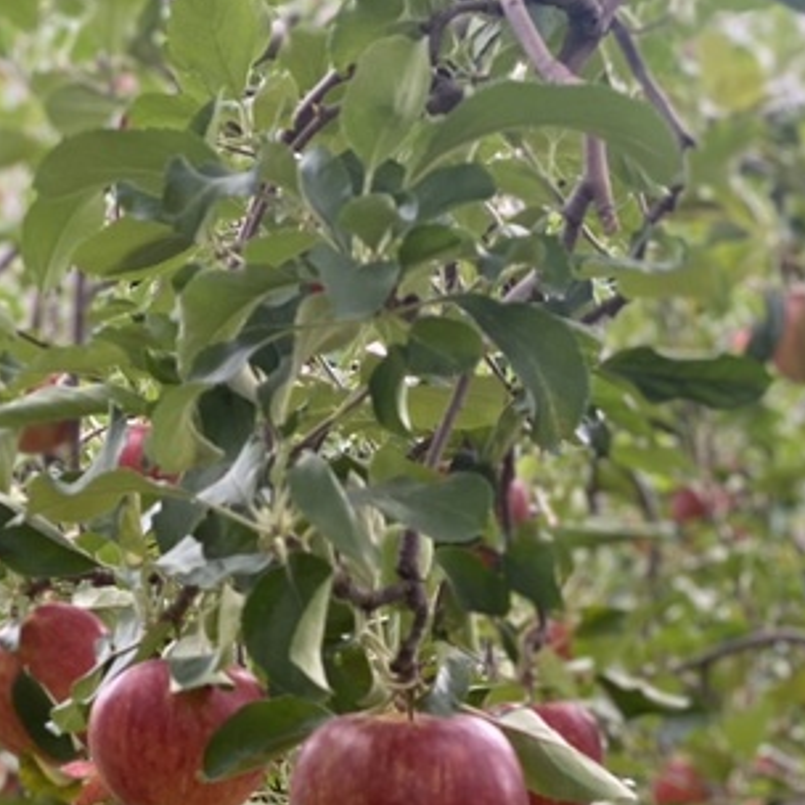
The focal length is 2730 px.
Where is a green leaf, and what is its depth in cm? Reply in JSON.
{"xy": [565, 109], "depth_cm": 99.6}
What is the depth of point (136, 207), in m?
1.04
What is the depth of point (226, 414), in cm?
103.4
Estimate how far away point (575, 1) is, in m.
1.15
